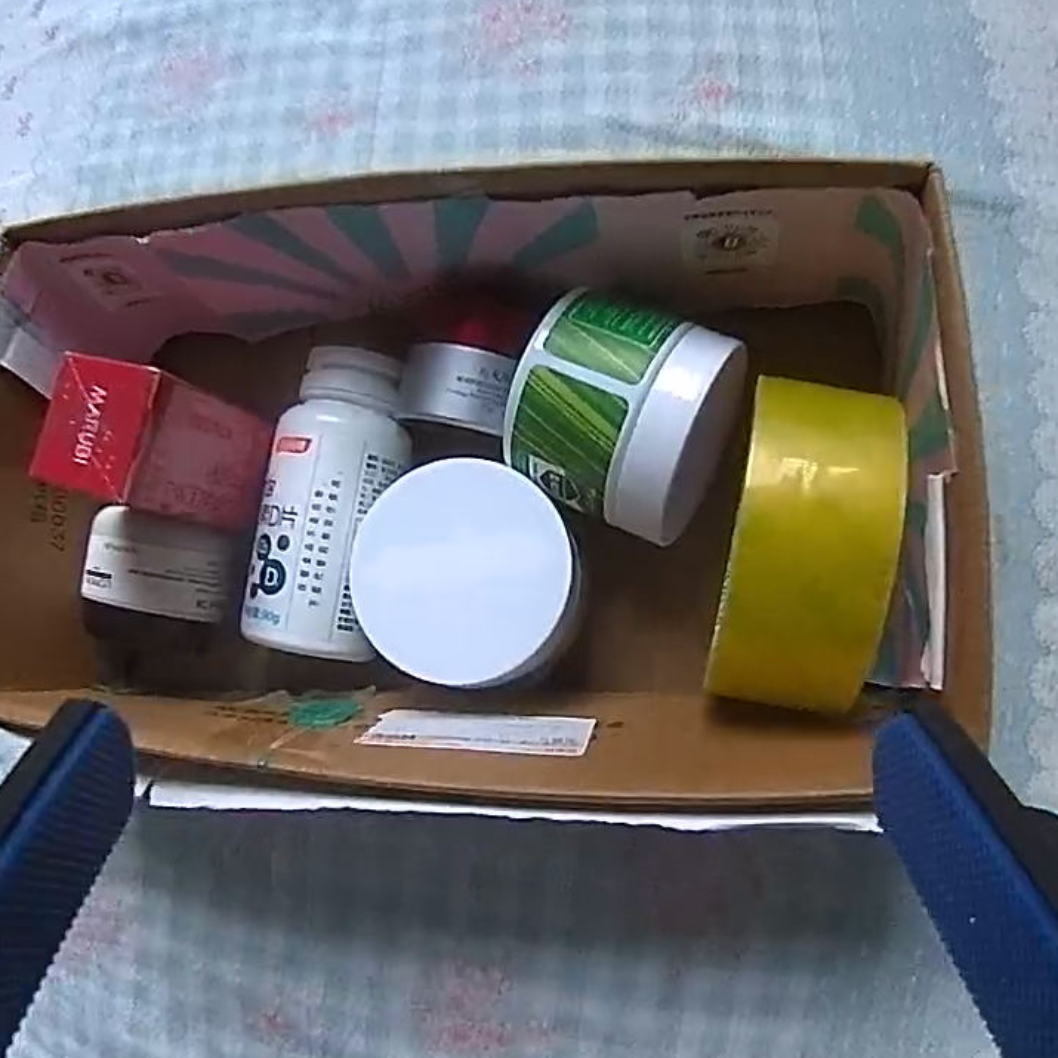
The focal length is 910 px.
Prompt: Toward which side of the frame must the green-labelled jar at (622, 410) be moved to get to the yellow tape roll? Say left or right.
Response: Right

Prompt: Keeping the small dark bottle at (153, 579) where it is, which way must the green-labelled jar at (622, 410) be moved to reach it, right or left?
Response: Left

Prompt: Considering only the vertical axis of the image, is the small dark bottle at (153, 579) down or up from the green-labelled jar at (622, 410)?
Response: Down

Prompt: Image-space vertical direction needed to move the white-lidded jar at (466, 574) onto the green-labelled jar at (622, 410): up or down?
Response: Up

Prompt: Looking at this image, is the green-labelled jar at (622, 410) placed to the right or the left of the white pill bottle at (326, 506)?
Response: Right

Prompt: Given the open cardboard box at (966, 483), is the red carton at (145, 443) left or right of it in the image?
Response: Left

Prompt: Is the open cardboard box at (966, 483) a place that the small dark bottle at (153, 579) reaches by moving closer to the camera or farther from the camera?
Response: Closer

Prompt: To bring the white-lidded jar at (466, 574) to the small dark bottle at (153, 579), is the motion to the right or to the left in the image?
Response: Left

